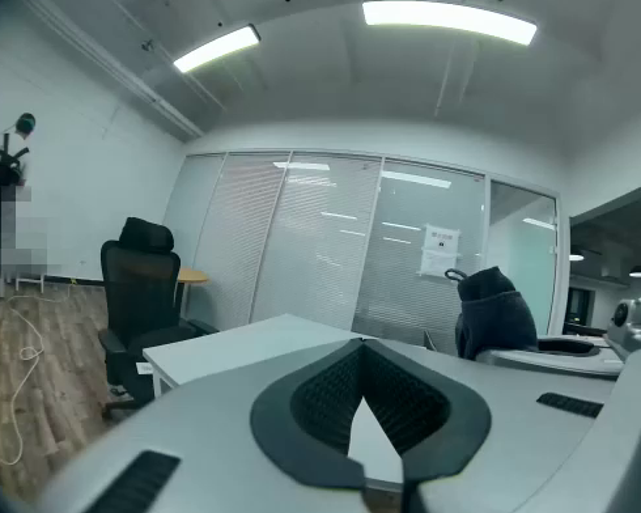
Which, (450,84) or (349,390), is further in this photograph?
(450,84)

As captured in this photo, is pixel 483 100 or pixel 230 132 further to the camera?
pixel 230 132

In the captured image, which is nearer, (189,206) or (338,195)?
(338,195)

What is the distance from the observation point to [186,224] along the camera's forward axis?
292.0 cm

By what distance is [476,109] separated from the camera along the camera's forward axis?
1650mm

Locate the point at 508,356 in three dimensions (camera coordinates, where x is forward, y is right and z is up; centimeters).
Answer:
(8.4, 11.5, -6.7)

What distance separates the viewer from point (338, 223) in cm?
205.1

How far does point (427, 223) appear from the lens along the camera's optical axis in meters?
1.752

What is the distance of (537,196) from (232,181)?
3.989 meters

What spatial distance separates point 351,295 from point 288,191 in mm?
1401

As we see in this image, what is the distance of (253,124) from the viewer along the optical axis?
274.7 cm

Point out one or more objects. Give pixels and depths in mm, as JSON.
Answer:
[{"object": "cloth", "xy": [496, 306], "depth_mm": 101}]

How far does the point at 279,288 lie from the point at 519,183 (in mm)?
2960

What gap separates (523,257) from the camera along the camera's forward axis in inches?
57.14

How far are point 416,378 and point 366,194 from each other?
6.895ft

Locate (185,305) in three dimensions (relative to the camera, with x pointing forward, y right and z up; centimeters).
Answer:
(269.6, -199.3, -71.6)

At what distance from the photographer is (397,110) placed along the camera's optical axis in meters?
2.010

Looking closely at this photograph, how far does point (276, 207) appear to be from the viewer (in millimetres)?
2337
